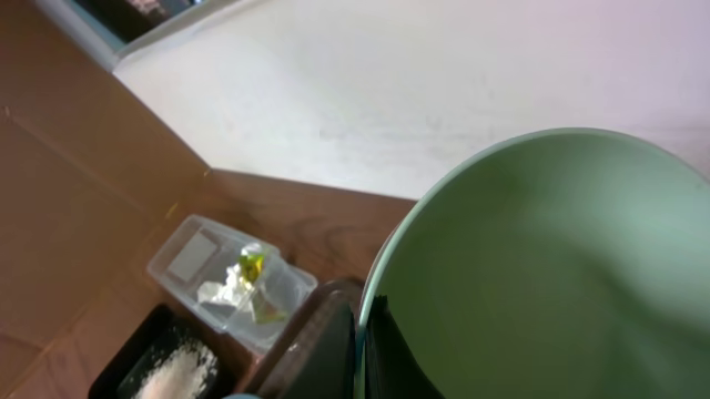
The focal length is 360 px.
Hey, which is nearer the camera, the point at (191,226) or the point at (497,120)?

the point at (497,120)

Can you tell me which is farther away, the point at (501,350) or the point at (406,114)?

the point at (406,114)

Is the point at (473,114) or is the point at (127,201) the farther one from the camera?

the point at (127,201)

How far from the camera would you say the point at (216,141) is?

roughly 0.882 meters

